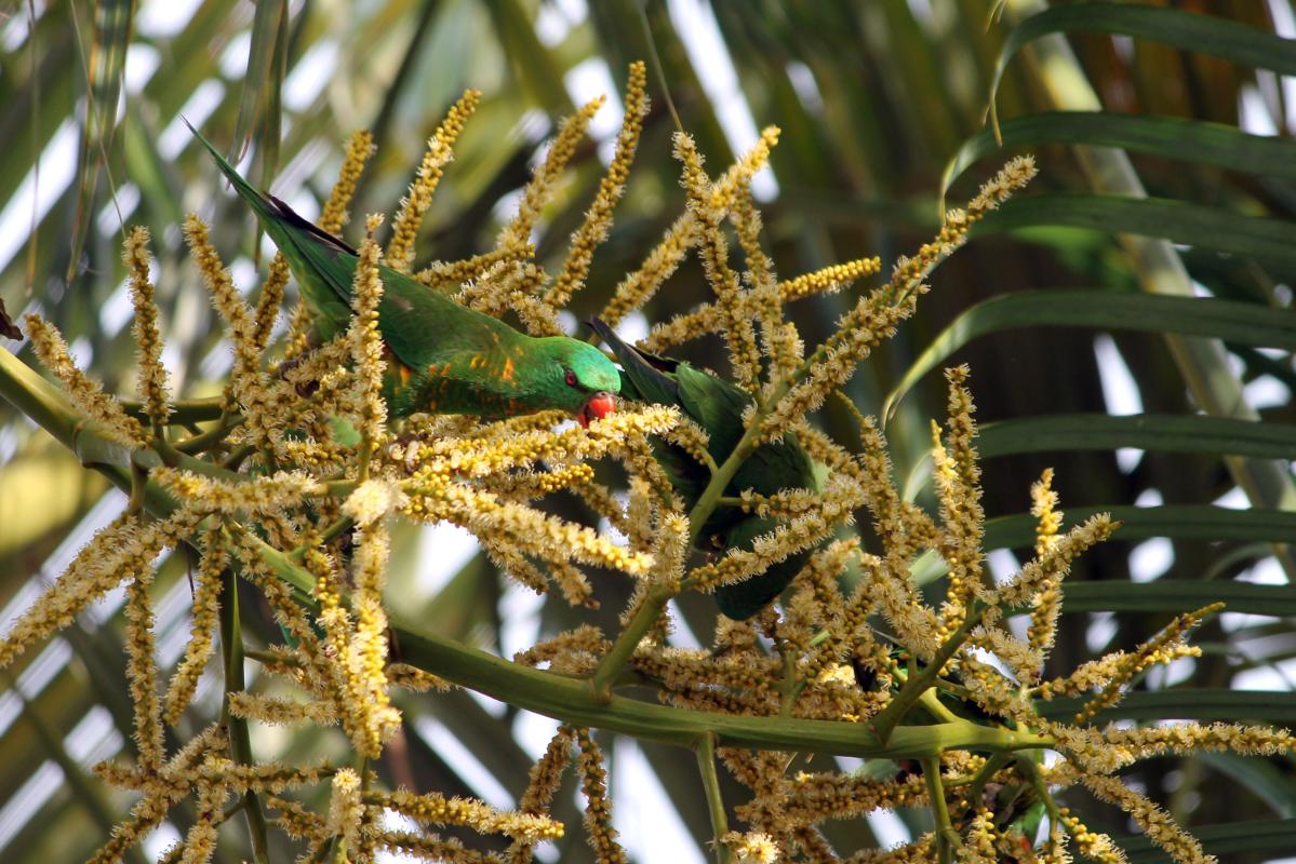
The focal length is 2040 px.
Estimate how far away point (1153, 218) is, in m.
0.92
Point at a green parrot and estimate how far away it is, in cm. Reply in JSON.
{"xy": [435, 332], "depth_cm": 98.9}
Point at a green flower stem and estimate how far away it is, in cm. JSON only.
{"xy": [666, 591], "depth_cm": 73.6}
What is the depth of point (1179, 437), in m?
0.90
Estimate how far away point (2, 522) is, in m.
1.15
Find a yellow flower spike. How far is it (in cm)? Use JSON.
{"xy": [720, 265], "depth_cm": 76.8}
